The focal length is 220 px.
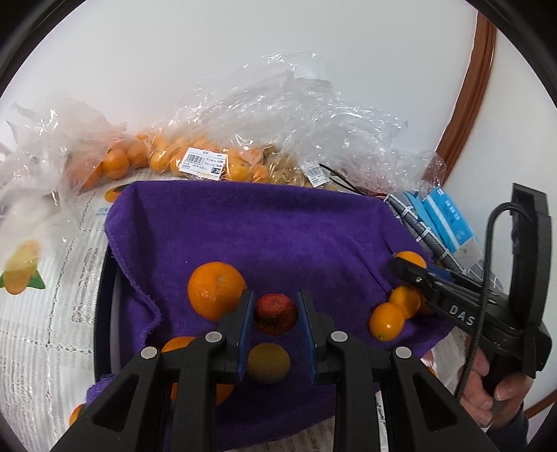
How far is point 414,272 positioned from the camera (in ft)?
0.506

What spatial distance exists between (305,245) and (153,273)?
146mm

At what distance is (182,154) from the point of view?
0.249 meters

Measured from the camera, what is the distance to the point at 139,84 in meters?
0.226

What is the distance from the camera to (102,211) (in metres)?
0.172

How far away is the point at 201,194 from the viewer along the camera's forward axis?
0.641ft

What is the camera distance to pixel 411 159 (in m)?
0.476

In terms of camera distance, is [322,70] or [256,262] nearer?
[256,262]

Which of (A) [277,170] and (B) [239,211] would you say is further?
(A) [277,170]

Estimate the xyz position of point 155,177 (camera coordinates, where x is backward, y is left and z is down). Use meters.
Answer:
(-0.245, 0.162, -0.067)

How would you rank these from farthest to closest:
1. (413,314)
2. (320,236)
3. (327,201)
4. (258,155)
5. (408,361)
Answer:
(258,155) > (327,201) > (320,236) > (413,314) > (408,361)

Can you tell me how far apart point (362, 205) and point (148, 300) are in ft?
0.895

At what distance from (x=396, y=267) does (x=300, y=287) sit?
0.309ft

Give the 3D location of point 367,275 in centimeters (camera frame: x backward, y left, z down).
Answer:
(-21.0, -9.5, 5.2)

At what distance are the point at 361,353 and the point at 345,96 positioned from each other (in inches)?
16.74

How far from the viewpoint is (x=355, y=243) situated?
242 millimetres

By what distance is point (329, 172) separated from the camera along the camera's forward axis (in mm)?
317

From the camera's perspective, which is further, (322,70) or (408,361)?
(322,70)

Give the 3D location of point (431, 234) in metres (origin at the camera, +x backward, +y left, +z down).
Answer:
(-0.245, -0.215, 0.007)

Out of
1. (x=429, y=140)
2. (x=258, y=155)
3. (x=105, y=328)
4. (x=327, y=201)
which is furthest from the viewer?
(x=429, y=140)

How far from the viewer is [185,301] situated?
134 millimetres

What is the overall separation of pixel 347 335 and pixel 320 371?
20 millimetres

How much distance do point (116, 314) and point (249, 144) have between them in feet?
0.850
